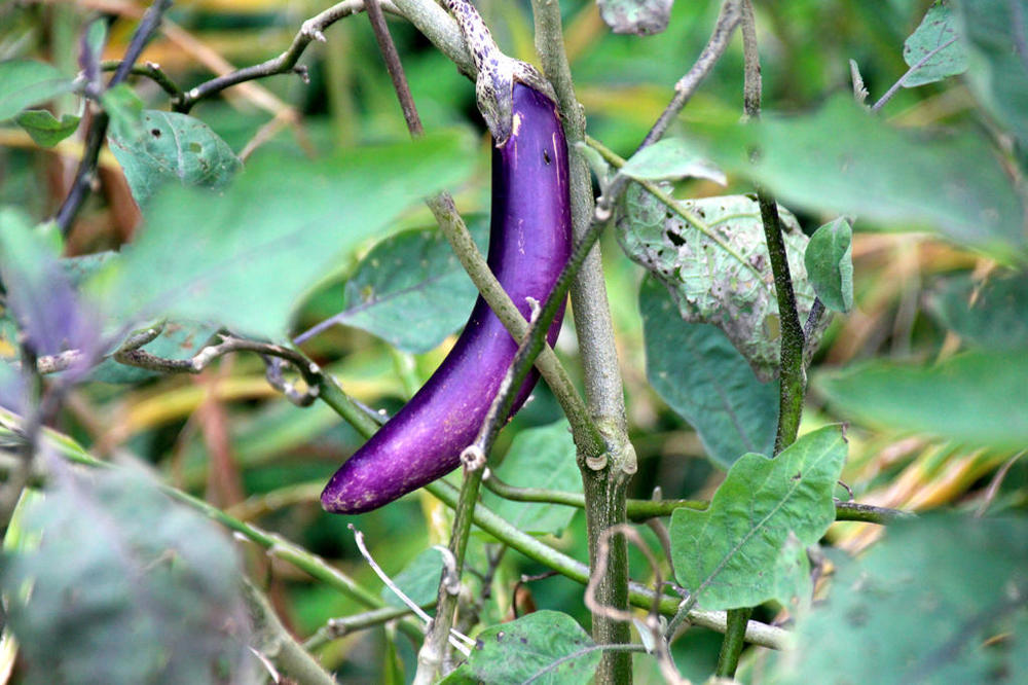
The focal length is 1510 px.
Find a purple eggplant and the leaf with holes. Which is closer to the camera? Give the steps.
Purple eggplant: at (484, 335), depth ≈ 63.6 cm
Leaf with holes: at (719, 266), depth ≈ 70.2 cm
Compare the depths: 63.6 < 70.2
Answer: purple eggplant
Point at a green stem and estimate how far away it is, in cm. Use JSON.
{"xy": [733, 642], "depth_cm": 63.4}
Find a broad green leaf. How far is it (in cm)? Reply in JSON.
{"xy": [267, 233], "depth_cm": 48.3}
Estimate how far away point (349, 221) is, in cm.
47.8
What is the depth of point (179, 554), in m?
0.503
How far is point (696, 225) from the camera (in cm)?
70.0
